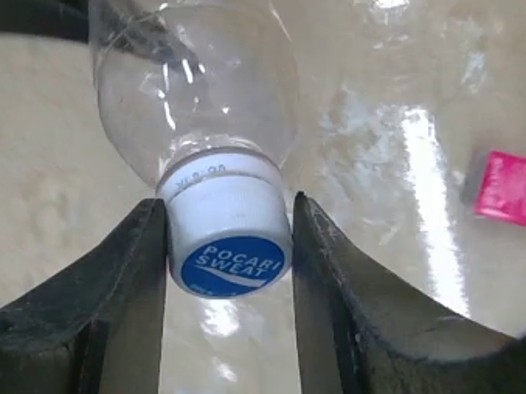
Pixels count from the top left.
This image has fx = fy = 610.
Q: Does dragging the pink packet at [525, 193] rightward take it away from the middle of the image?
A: Yes
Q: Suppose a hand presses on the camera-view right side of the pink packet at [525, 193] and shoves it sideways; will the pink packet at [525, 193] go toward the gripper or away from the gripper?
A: Toward the gripper
